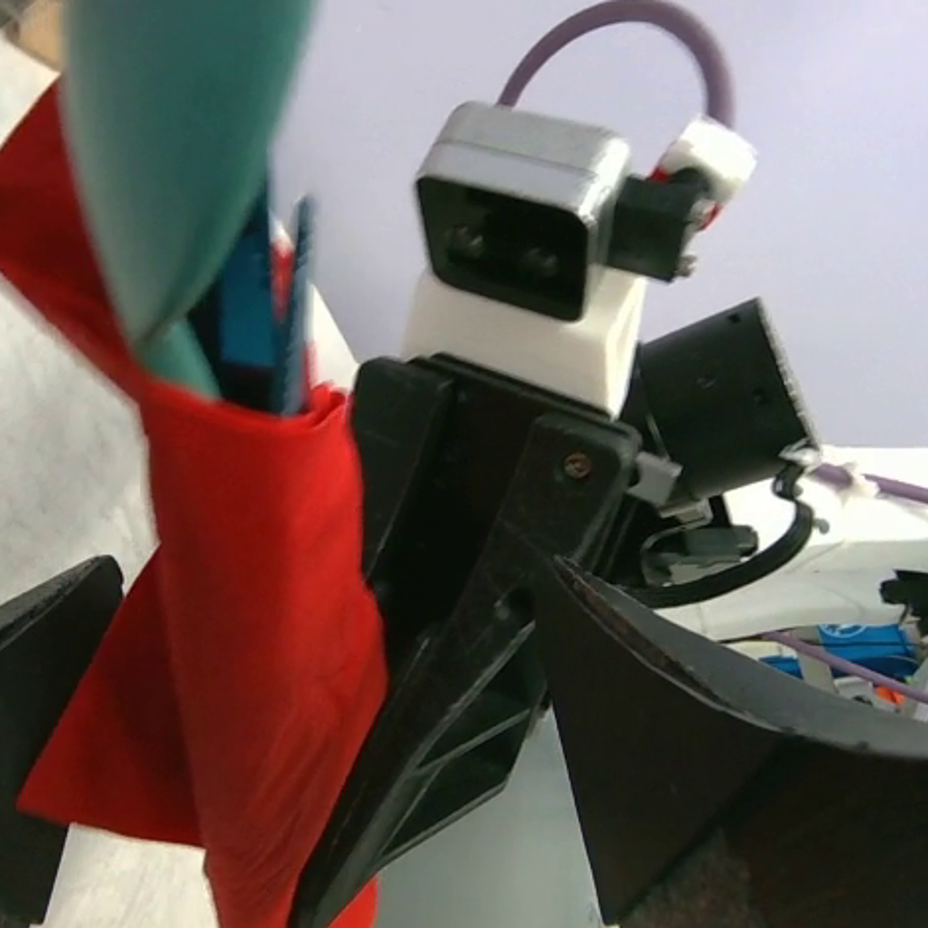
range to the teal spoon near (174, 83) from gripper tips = 11 cm
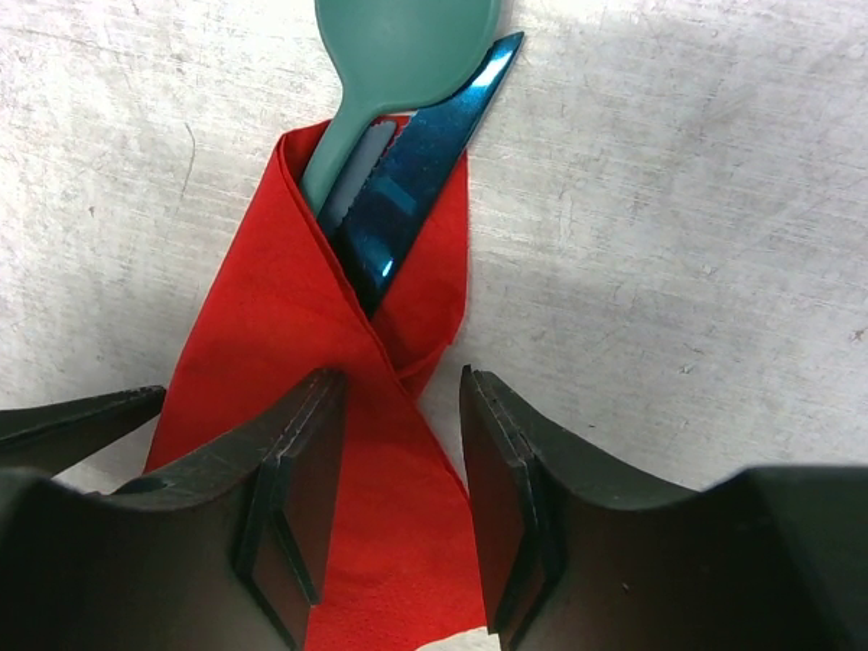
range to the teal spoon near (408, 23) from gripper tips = 8 cm
